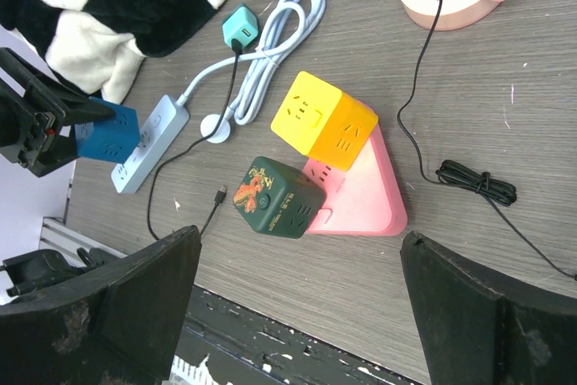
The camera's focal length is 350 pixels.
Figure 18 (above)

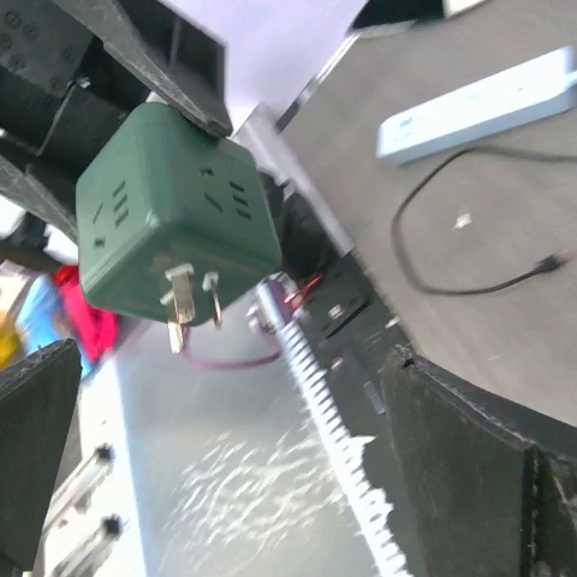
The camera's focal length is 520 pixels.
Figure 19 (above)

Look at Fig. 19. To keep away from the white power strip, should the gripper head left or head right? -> Left
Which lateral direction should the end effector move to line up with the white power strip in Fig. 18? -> Left
